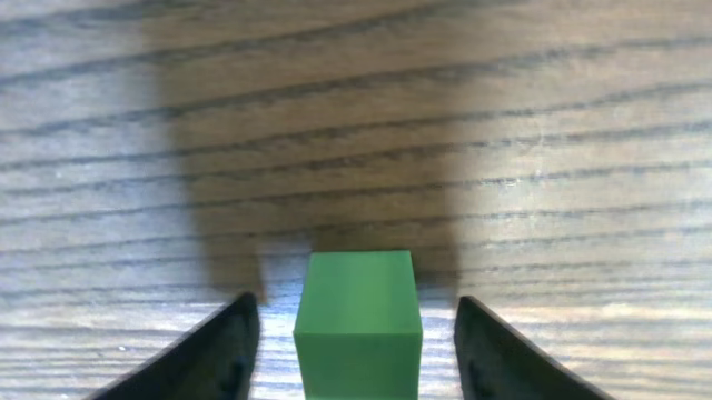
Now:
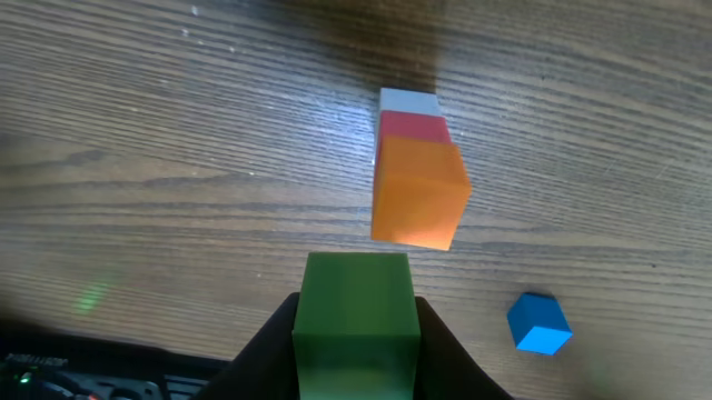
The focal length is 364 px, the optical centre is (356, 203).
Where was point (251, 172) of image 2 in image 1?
out of view
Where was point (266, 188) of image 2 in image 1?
out of view
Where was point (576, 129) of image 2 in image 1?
out of view
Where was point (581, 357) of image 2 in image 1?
out of view
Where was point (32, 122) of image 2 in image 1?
out of view
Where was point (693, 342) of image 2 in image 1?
out of view
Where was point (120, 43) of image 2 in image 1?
out of view
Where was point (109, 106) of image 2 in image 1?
out of view
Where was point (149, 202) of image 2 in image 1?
out of view
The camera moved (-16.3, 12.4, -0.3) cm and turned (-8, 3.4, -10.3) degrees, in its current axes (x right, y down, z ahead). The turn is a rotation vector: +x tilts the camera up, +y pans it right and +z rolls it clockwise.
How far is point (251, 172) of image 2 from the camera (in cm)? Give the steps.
Match in image 1: out of view, so can't triangulate
Estimated depth ≈ 19.9 cm
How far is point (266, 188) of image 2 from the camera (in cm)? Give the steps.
Match in image 1: out of view, so can't triangulate
Estimated depth ≈ 20.5 cm
